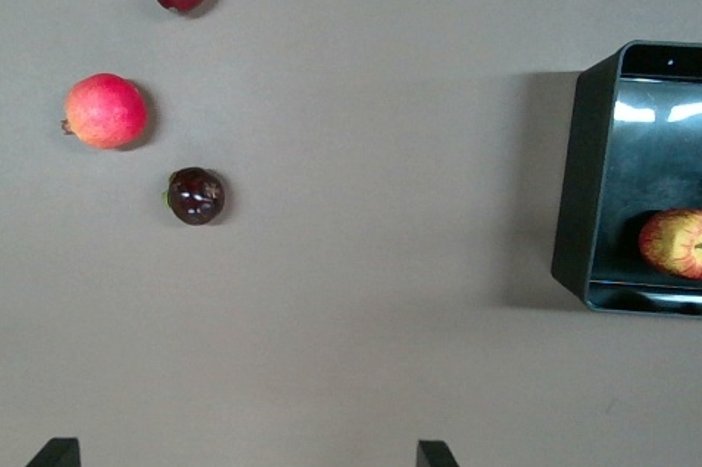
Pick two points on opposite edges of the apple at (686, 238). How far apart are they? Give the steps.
Actual span ≈ 6.4 cm
Edges: (679, 275), (693, 210)
Span in pixels = √((693 − 679)² + (275 − 210)²) = 66 px
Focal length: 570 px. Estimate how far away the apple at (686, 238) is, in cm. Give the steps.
Distance = focal length × actual span ÷ span in pixels = 570 × 6.4 ÷ 66 = 55.3 cm
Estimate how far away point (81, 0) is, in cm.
60.6
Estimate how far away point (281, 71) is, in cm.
60.4
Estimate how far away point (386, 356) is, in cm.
64.7
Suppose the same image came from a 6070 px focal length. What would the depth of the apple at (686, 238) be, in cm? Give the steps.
Distance = focal length × actual span ÷ span in pixels = 6070 × 6.4 ÷ 66 = 588.6 cm
